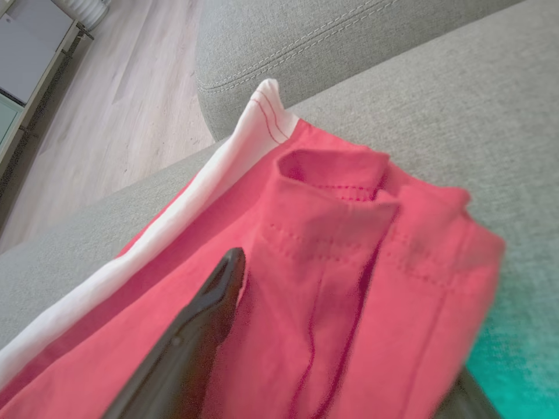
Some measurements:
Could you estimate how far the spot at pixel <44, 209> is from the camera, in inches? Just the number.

53.2

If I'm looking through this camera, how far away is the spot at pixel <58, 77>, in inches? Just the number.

89.9

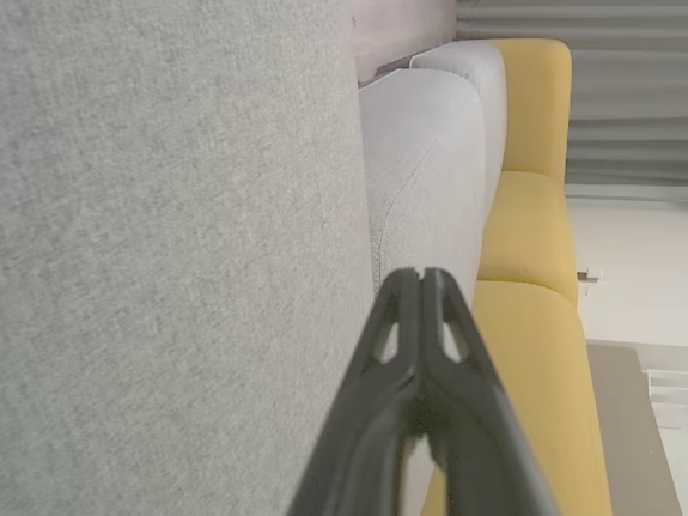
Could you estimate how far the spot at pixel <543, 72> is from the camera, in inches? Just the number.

102.0

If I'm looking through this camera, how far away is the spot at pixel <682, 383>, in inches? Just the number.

73.8

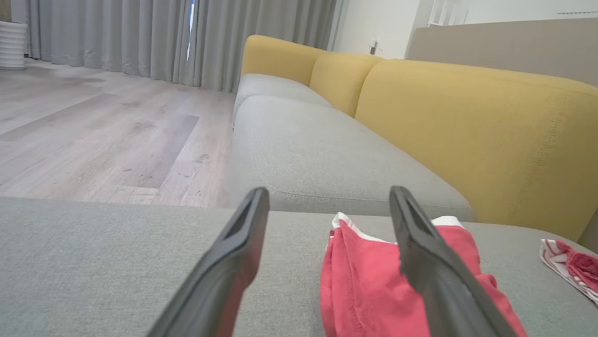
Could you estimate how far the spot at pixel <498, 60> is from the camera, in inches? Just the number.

44.0

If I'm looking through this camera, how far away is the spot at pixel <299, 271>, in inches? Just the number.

11.6

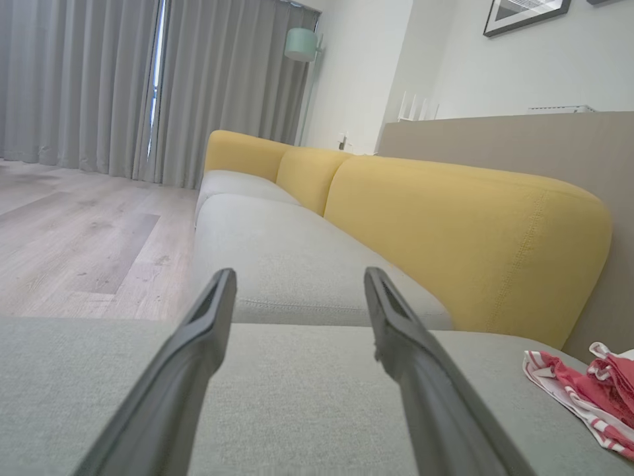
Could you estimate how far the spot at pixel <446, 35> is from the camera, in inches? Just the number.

73.7

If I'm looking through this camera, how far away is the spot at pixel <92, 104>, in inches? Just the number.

114.8

